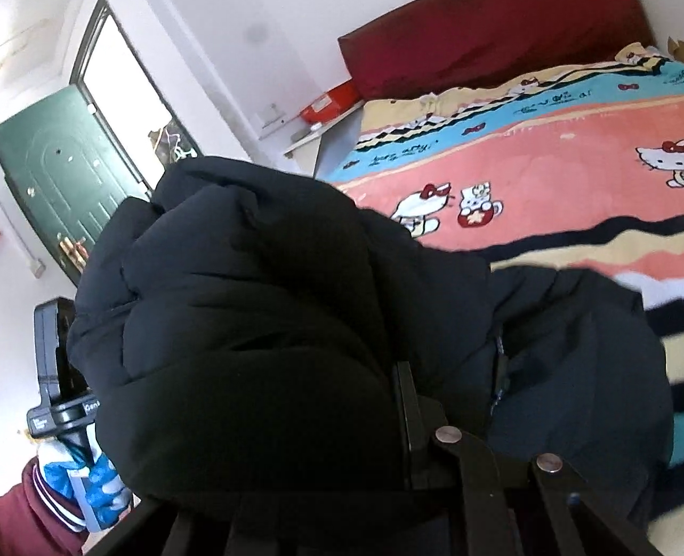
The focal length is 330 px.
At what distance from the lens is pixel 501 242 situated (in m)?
0.446

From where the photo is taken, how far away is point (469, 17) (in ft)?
3.294

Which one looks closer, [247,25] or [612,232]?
[612,232]

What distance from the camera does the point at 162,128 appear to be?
2.496 metres

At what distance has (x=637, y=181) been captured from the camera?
34.7 cm

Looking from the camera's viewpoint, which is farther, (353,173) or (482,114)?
(353,173)

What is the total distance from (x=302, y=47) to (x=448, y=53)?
86.2 centimetres

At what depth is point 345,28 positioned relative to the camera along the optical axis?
4.510 ft

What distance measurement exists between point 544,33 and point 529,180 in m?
1.032

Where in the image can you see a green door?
[63, 175]

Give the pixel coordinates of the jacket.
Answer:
[580,351]

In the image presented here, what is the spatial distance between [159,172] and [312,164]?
1.272m

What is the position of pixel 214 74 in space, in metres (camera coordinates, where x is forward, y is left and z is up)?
(1.178, 0.588, 0.902)

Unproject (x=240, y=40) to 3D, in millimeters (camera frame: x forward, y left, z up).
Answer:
(1273, 539, 1187)

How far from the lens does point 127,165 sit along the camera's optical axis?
69.53 inches

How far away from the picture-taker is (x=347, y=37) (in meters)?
1.349

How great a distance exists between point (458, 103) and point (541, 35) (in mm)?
521

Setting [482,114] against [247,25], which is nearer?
[482,114]

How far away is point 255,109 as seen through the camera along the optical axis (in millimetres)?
1346
